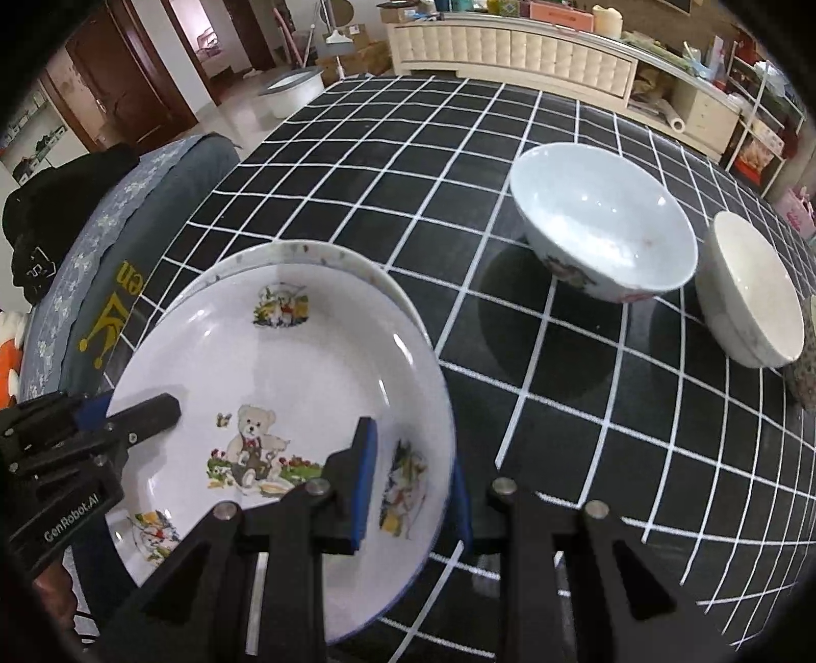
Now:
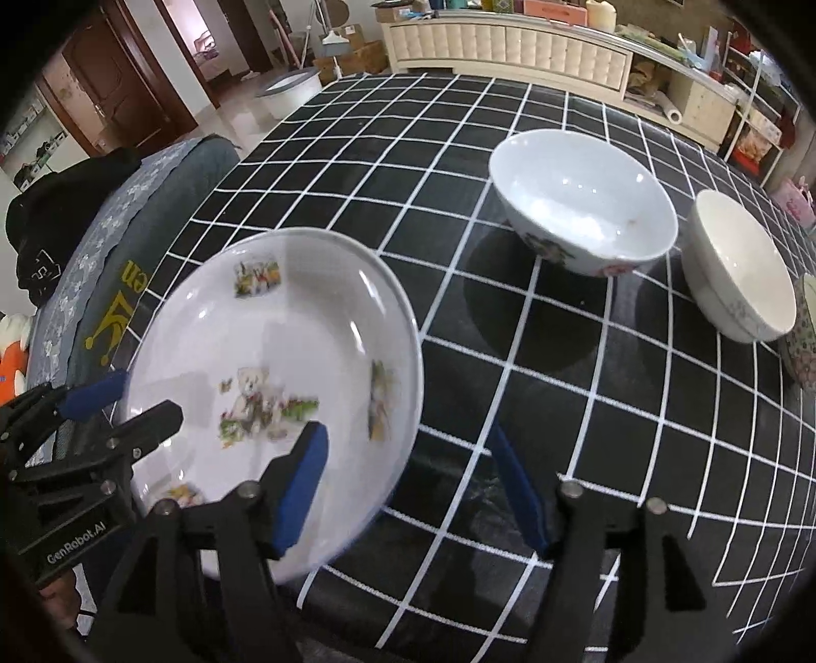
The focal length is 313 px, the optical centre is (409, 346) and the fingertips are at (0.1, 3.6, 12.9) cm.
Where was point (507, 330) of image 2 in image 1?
[522, 355]
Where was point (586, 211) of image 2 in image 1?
[603, 230]
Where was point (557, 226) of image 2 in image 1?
[577, 248]
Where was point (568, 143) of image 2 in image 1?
[588, 159]
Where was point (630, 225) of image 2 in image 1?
[647, 246]
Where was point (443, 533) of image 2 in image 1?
[453, 563]
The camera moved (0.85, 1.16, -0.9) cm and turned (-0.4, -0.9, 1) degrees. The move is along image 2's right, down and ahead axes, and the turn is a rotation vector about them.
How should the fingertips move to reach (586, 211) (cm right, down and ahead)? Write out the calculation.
In image 1: (603, 230)
Lens distortion: too large to triangulate
Depth ≈ 16.8 cm
Right of the camera ≈ 11.6 cm
Down from the camera ≈ -8.9 cm
Offset = (right, down, depth) − fingertips = (11.6, -8.9, 16.8) − (0.1, 3.6, 12.9) = (11.5, -12.5, 3.9) cm
Between the fingers? no
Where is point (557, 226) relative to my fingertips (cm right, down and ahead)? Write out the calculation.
In image 1: (577, 248)
Lens distortion: too large to triangulate
Depth ≈ 17.3 cm
Right of the camera ≈ 9.4 cm
Down from the camera ≈ -7.7 cm
Offset = (right, down, depth) − fingertips = (9.4, -7.7, 17.3) − (0.1, 3.6, 12.9) = (9.3, -11.3, 4.4) cm
Between the fingers? no
